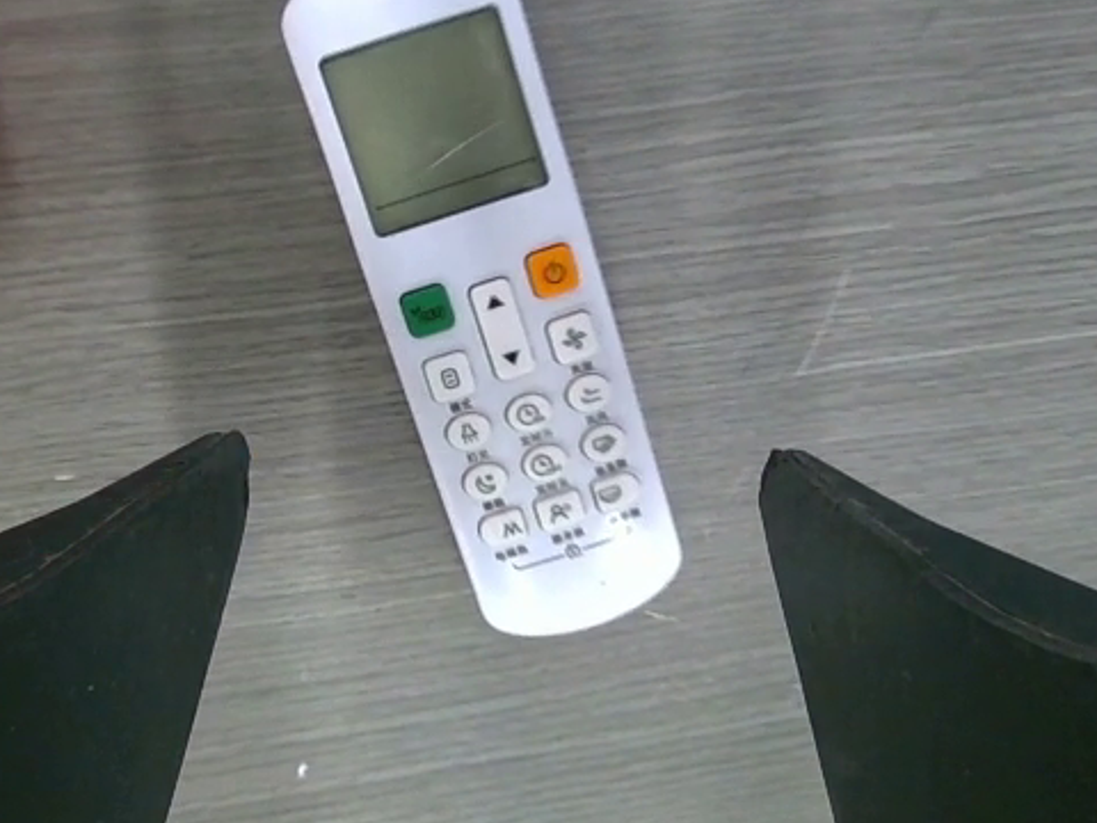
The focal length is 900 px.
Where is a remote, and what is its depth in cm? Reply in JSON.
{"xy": [410, 44], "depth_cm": 17.5}
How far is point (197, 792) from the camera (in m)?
0.216
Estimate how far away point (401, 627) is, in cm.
21.4
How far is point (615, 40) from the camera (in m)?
0.196
